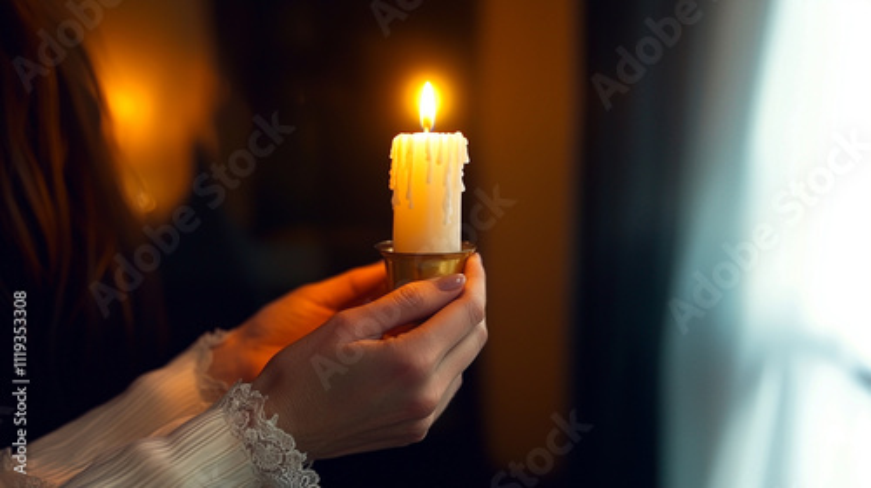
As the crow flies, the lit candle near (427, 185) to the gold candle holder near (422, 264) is 0.042 metres.
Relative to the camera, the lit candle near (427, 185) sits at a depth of 0.486 metres.
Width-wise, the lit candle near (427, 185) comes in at 0.037 metres.
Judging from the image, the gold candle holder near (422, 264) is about 0.047 metres long.
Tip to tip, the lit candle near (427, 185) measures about 0.087 metres.
